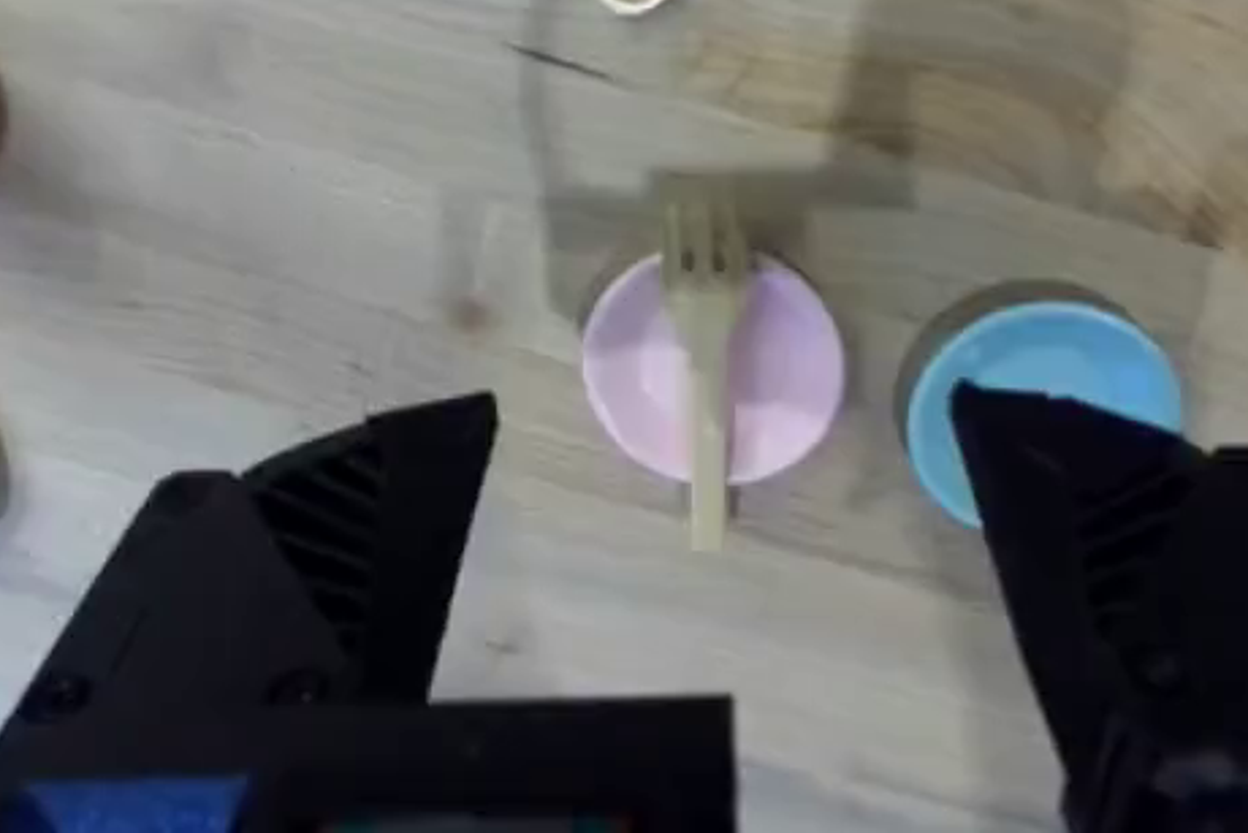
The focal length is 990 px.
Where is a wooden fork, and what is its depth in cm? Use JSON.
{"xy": [706, 253], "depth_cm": 28.3}
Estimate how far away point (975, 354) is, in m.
0.29
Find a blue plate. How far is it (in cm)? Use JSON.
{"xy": [1062, 348], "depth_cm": 28.8}
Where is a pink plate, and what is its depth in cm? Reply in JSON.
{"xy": [790, 362], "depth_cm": 29.7}
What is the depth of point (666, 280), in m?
0.28
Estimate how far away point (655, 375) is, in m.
0.31
